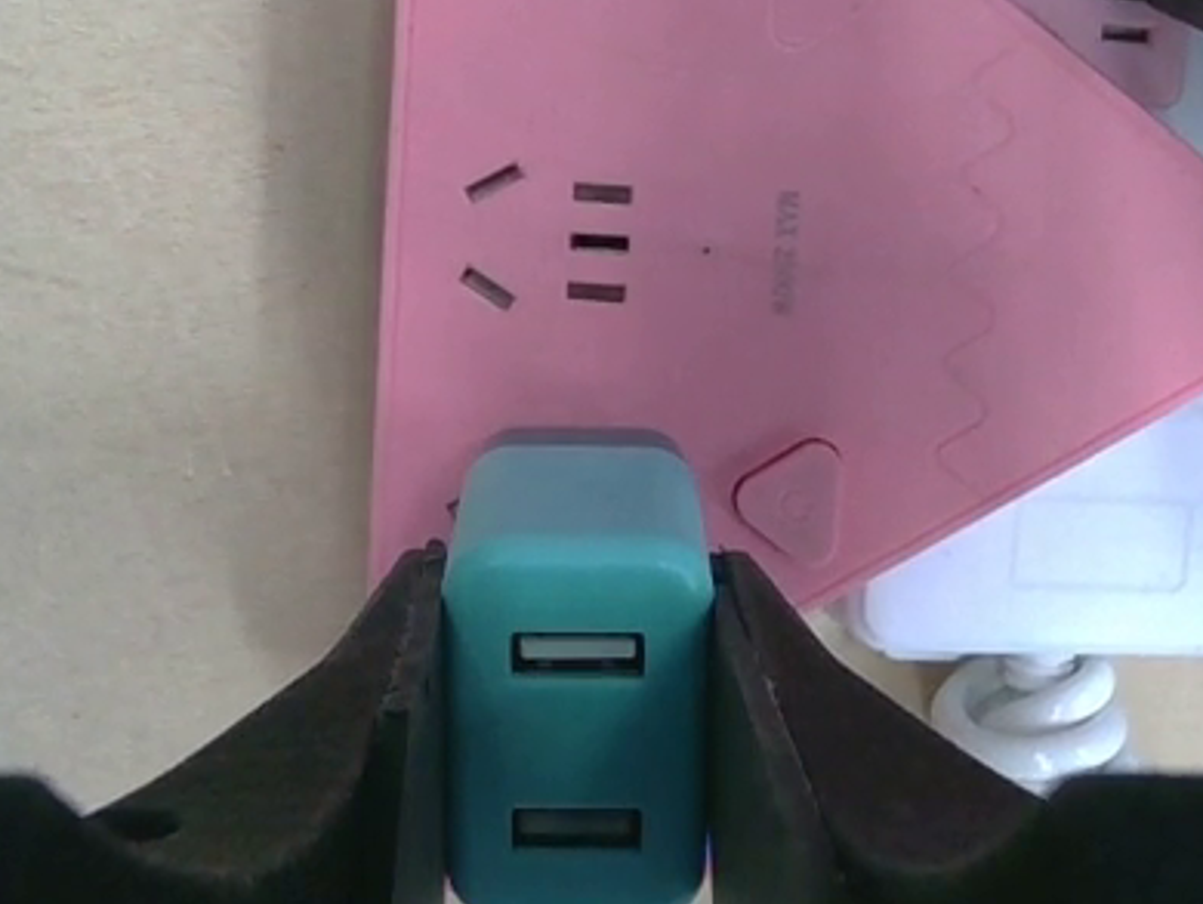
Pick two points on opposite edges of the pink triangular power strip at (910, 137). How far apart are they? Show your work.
Real size ≈ 10.1 cm
Endpoints: (397, 103), (1200, 157)
Apparent size = √((1200 − 397)² + (157 − 103)²) = 805 px
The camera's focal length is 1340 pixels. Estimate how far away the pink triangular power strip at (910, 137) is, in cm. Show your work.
Distance = focal length × real size / apparent size = 1340 × 10.1 / 805 = 16.8 cm
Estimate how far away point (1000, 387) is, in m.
0.171
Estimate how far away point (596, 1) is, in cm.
16.3
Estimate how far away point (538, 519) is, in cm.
13.1
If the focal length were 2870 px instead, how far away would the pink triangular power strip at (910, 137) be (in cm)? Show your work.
Distance = focal length × real size / apparent size = 2870 × 10.1 / 805 = 36.0 cm
